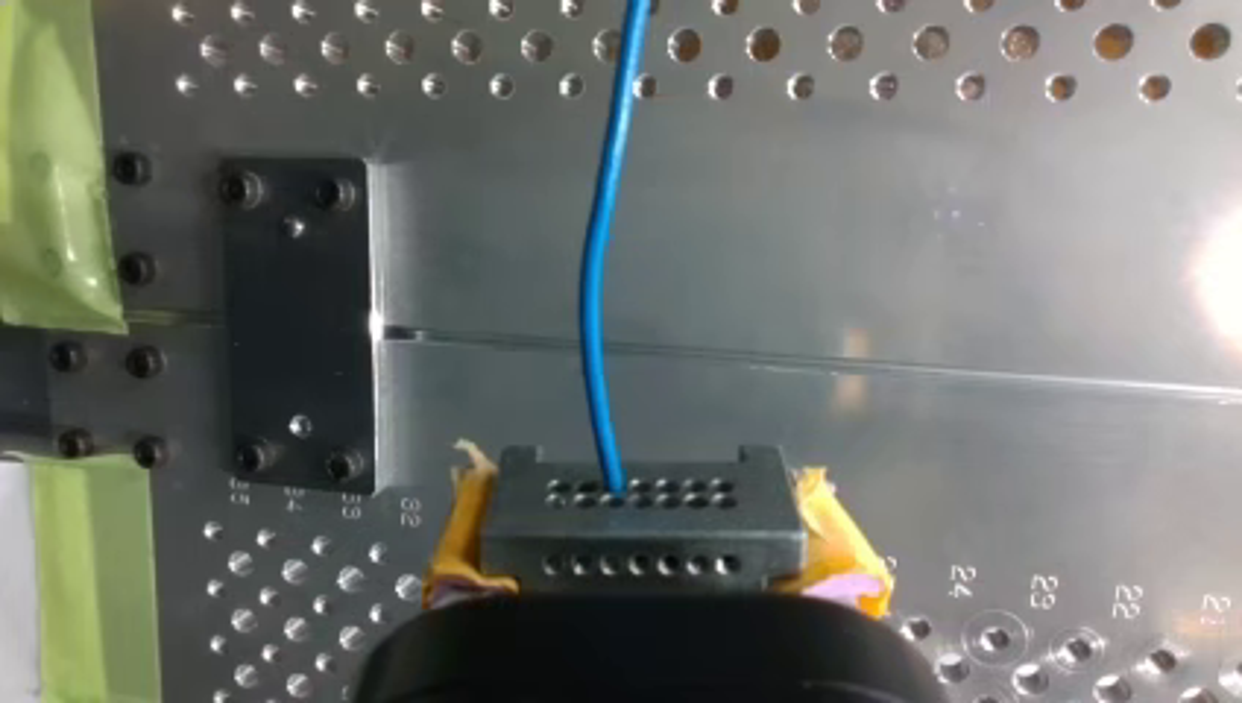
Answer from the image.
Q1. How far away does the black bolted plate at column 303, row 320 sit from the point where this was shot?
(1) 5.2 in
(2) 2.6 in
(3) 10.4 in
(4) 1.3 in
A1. 3

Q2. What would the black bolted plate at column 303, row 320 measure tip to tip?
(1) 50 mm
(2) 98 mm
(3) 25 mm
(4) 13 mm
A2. 2

